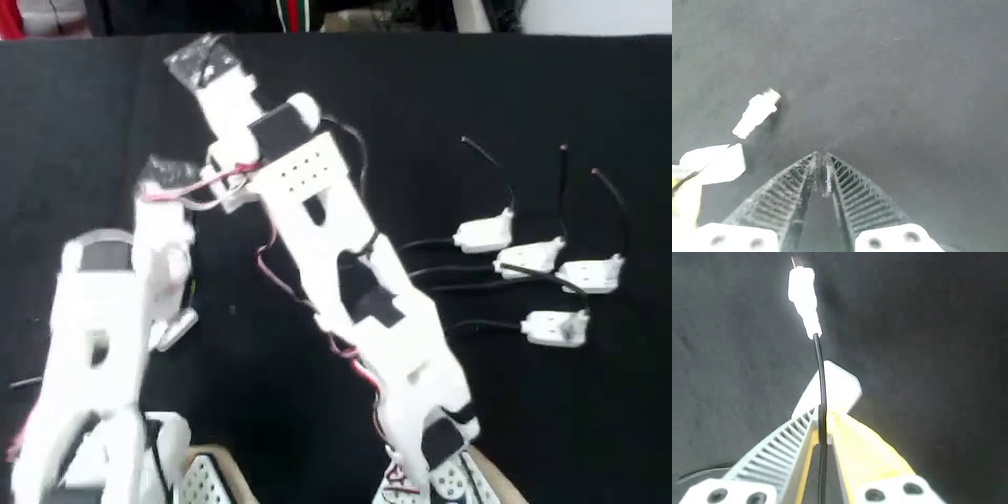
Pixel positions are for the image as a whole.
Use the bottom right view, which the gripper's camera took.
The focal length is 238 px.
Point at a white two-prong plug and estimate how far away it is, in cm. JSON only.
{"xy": [803, 291], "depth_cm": 13.8}
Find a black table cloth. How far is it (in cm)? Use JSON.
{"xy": [934, 331], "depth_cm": 17.1}
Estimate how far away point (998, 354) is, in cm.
17.3
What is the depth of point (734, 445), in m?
0.20
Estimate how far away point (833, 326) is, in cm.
17.3
